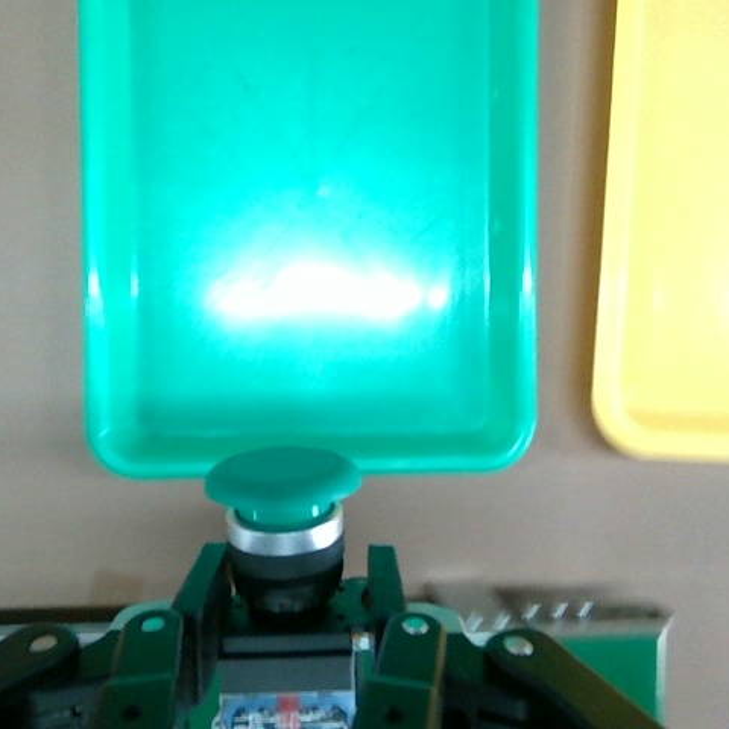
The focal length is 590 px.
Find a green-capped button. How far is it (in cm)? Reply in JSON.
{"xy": [281, 489], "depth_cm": 13.8}
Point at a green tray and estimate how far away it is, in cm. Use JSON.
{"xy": [312, 170], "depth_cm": 34.6}
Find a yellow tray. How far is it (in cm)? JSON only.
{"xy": [710, 318], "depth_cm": 36.5}
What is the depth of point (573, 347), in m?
0.361
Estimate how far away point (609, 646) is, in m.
0.298
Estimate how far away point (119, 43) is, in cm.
33.1
